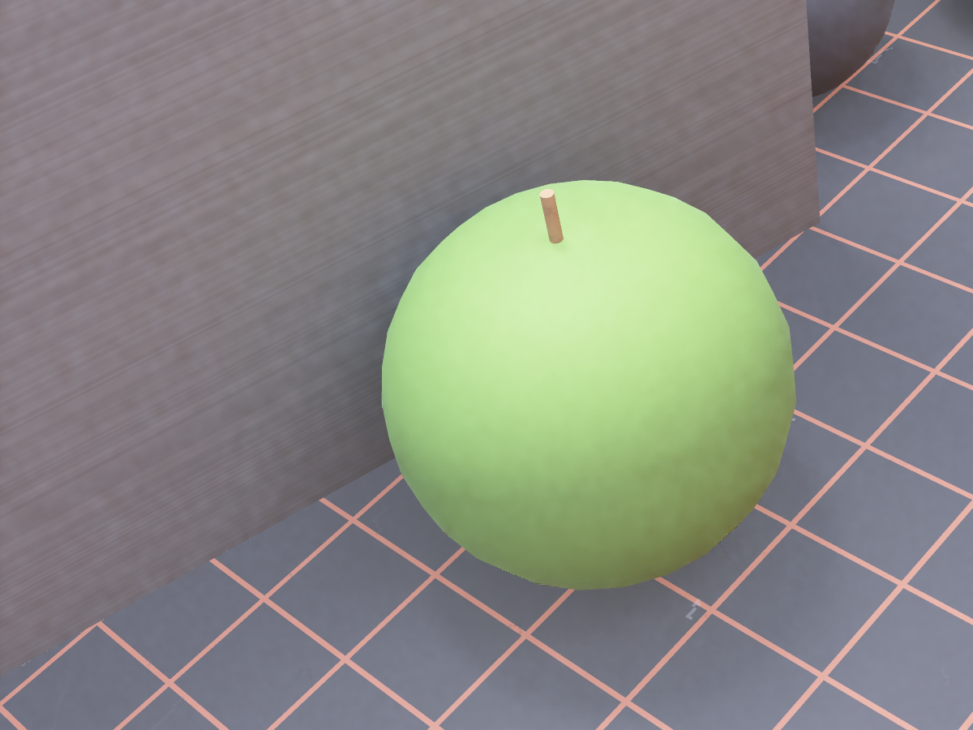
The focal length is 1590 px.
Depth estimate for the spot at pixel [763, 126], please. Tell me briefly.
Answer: That's 35.0 cm.
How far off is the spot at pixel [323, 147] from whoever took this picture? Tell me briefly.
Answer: Looks like 29.5 cm.
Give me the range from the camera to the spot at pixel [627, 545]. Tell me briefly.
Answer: Approximately 27.5 cm.
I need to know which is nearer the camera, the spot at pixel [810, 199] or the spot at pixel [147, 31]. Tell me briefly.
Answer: The spot at pixel [147, 31] is nearer.
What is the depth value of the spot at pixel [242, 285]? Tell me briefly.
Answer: 30.2 cm.
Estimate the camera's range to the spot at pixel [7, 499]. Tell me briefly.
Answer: Close to 30.2 cm.
